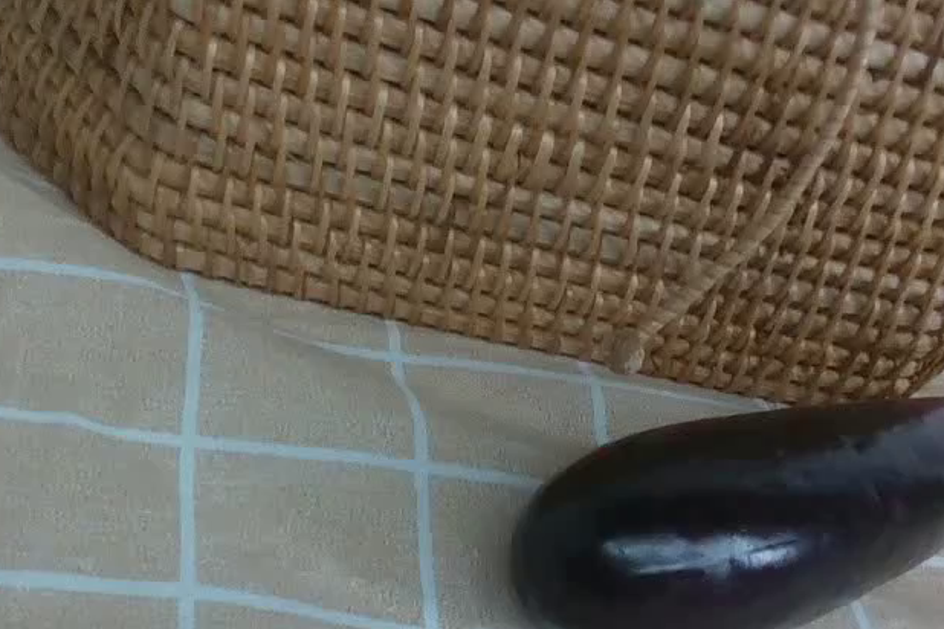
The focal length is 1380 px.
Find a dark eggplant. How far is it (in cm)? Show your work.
Pixel: (723, 525)
Edge pixels: (750, 413), (803, 623)
Size in the image = √((803 - 750)² + (623 - 413)²) = 217 px
Physical size ≈ 4.4 cm
Depth = focal length × physical size / size in the image = 1380 × 4.4 / 217 = 28.0 cm
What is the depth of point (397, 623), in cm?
27.1
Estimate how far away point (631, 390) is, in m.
0.337
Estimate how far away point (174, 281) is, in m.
0.317
